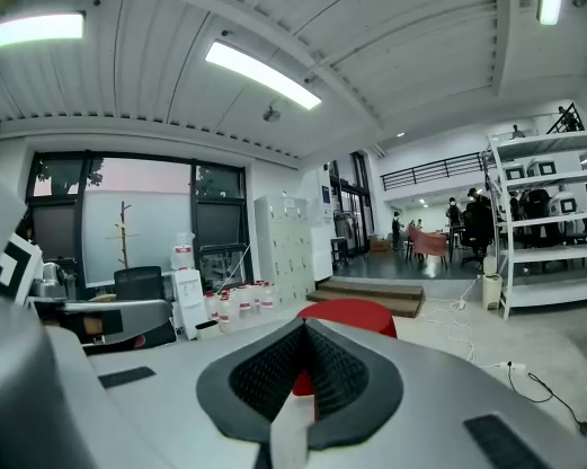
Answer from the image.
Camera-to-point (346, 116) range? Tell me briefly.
Somewhere near 2.15 metres.
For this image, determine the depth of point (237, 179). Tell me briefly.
Approximately 2.97 metres.
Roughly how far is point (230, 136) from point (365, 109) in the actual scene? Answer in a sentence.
It comes to 2.04 metres.
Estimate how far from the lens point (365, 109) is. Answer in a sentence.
I'd say 1.79 metres.
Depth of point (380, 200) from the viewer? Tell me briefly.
Depth: 5.25 metres.
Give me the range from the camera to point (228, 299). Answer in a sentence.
It's about 1.92 metres away.
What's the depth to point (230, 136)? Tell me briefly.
Roughly 2.46 metres from the viewpoint.
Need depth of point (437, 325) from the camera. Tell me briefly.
Around 1.27 metres.
